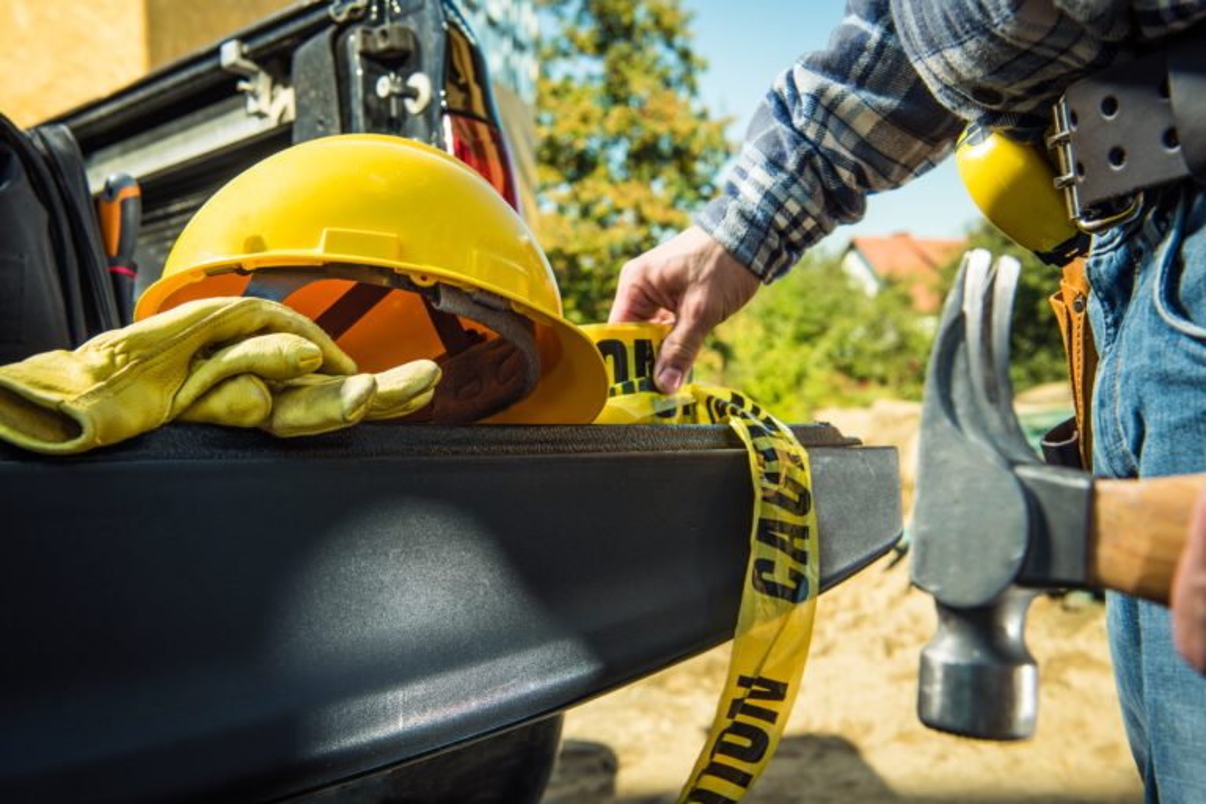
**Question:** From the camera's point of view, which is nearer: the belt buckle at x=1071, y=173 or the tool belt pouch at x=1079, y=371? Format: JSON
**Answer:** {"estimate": "belt buckle"}

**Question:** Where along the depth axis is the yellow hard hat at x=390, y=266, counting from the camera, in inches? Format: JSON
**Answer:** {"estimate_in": 36.3}

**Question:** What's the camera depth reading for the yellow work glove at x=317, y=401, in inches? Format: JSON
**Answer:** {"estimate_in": 30.7}

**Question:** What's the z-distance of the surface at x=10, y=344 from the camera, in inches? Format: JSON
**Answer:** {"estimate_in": 45.8}

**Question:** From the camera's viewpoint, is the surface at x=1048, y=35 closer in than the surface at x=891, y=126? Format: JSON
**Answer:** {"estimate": true}

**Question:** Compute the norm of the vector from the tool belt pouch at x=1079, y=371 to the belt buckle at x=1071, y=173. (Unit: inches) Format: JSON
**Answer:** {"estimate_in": 7.7}

